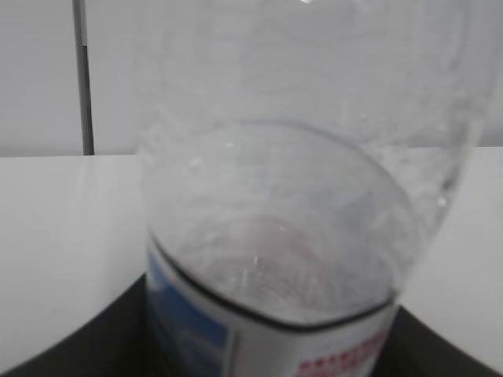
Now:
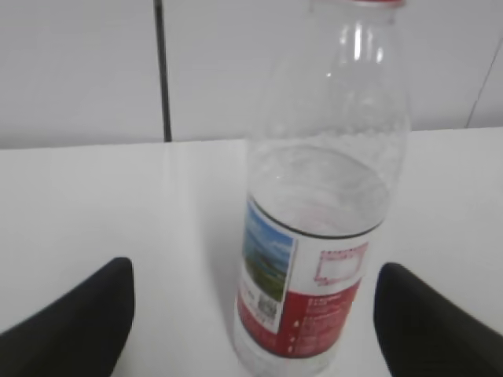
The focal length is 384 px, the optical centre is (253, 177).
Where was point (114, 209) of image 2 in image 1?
out of view
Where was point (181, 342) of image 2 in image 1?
out of view
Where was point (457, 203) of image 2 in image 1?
[449, 227]
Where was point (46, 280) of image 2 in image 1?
out of view
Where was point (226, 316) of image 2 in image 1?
out of view
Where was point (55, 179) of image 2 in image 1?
out of view
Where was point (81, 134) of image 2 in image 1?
out of view
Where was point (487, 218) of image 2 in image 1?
[486, 246]
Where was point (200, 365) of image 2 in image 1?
out of view
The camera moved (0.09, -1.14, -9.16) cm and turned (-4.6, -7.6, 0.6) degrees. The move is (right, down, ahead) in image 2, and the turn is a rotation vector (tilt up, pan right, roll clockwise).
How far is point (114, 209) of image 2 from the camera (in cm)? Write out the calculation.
Match in image 1: out of view, so can't triangulate
Estimated depth: about 33.0 cm
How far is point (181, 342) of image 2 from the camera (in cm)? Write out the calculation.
Match in image 1: out of view, so can't triangulate
Estimated depth: about 24.1 cm
